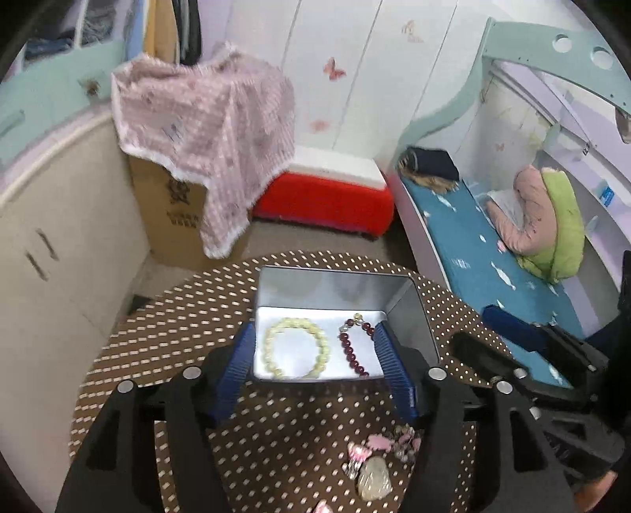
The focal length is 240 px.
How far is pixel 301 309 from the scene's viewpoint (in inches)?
9.88

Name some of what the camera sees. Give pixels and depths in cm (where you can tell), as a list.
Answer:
- dark red bracelet [354, 347]
- pale yellow-green bracelet [295, 348]
- silver tin [409, 311]: 21.9 cm

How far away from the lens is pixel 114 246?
2.309 feet

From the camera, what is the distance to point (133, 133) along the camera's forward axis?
541 millimetres

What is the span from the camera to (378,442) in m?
0.169

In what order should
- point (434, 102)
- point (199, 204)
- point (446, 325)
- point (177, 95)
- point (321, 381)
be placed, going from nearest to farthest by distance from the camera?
1. point (321, 381)
2. point (446, 325)
3. point (177, 95)
4. point (199, 204)
5. point (434, 102)

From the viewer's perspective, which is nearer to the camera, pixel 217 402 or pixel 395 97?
pixel 217 402

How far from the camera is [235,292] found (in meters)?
0.252

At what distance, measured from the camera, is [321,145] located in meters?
1.364

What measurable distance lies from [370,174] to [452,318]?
1.116 metres

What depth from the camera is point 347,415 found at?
0.620 feet

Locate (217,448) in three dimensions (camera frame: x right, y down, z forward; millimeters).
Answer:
(-82, 151, 146)

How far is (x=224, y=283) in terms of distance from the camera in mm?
256

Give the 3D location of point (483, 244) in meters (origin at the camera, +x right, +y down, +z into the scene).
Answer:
(0.823, -0.098, 1.001)

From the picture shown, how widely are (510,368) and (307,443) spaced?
0.165m

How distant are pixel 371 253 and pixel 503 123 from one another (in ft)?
4.424

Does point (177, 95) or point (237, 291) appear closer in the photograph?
point (237, 291)

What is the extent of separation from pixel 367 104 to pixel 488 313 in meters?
1.398
